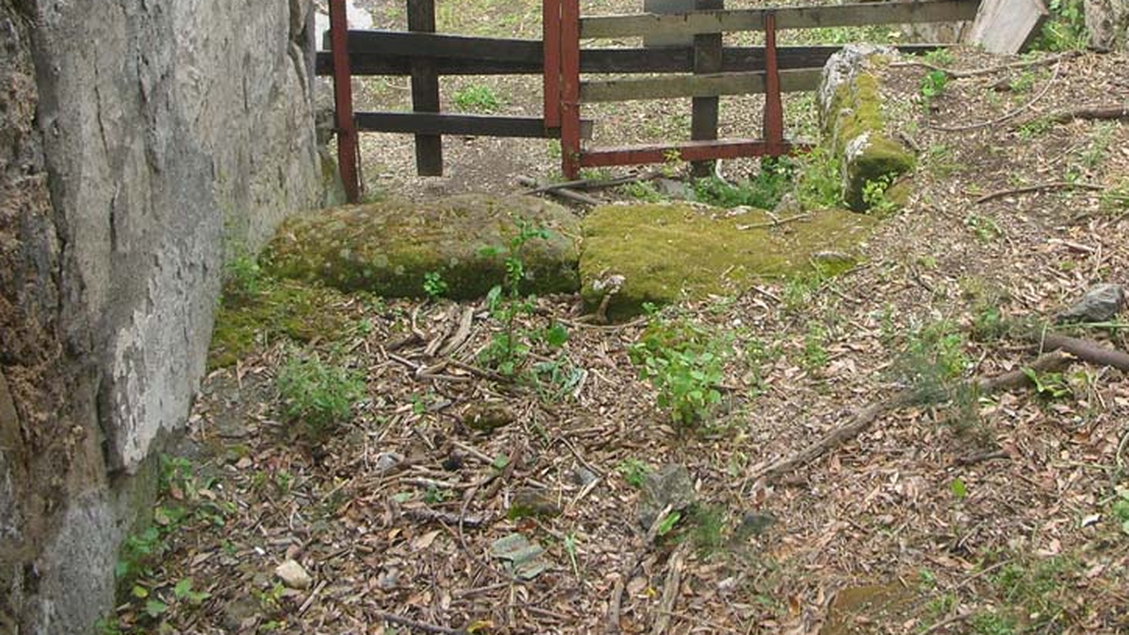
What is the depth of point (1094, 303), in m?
4.69
